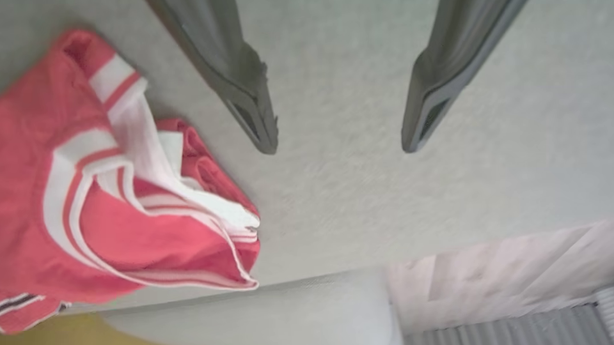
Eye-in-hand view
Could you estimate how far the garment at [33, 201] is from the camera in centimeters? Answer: 16.2
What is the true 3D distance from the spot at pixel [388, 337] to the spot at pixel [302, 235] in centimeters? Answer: 126.2
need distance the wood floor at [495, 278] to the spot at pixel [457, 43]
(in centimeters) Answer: 211.4
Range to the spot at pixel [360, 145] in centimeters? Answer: 18.8
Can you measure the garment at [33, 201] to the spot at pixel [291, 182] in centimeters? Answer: 13.2
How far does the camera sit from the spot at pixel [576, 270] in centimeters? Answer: 180.0
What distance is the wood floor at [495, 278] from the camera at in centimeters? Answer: 175.2
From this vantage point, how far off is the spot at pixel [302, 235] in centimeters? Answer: 27.3
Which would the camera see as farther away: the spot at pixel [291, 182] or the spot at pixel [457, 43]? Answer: spot at pixel [291, 182]
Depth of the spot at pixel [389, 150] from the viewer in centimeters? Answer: 19.3
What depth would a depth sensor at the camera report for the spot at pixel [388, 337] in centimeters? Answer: 129.8
